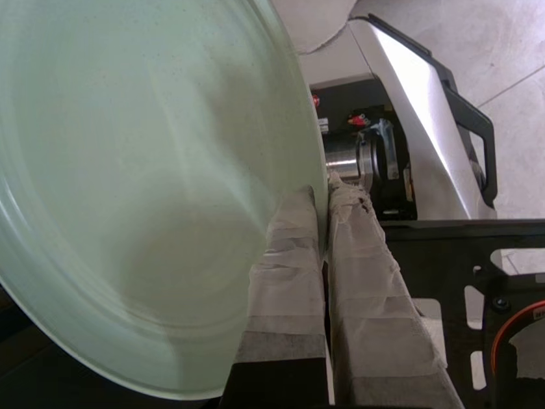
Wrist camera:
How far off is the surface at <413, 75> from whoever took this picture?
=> Looks like 69.4 centimeters.
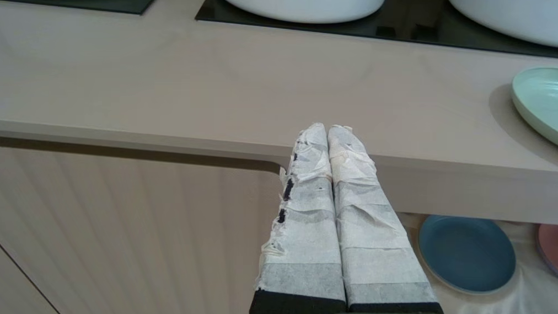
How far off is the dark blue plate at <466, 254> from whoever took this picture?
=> Looks like 72.8 centimeters.
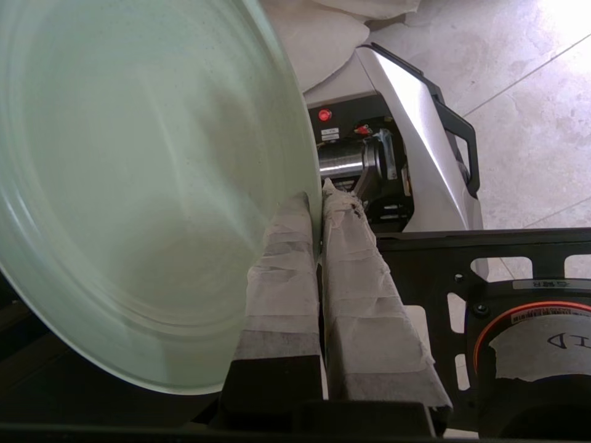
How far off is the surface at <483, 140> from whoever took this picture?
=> Looks like 102.6 centimeters.
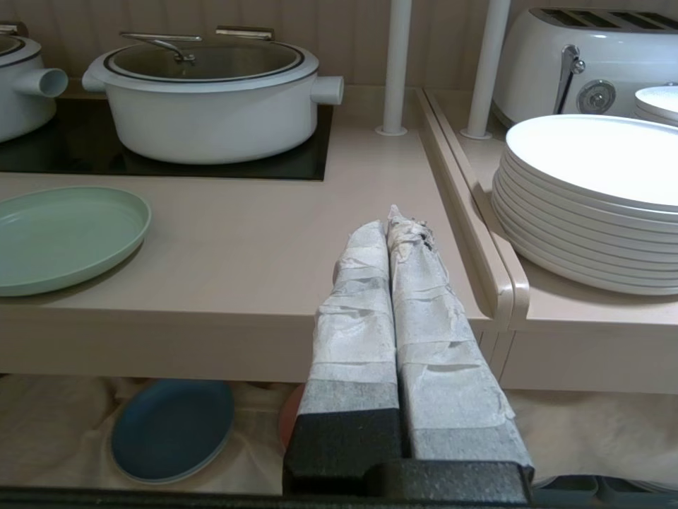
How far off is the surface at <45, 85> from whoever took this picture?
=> Looks like 69.8 centimeters.
